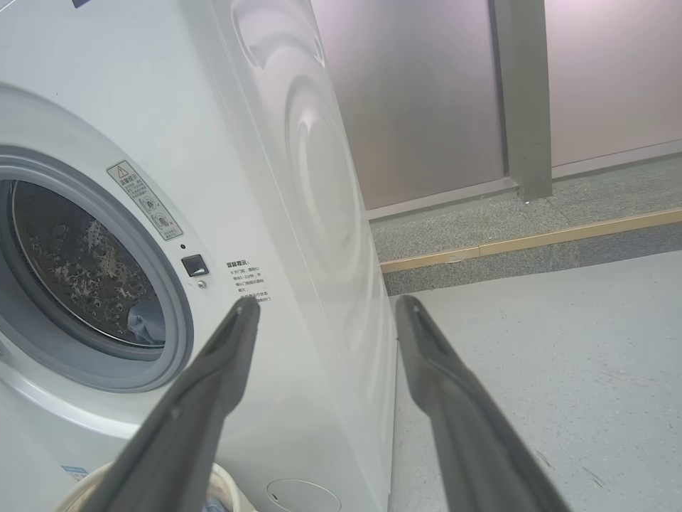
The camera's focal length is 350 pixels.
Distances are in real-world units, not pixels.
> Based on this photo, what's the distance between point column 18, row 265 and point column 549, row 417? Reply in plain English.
About 34.3 inches.
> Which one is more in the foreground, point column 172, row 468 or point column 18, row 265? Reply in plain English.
Point column 172, row 468 sits closer.
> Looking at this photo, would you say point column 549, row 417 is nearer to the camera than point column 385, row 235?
yes
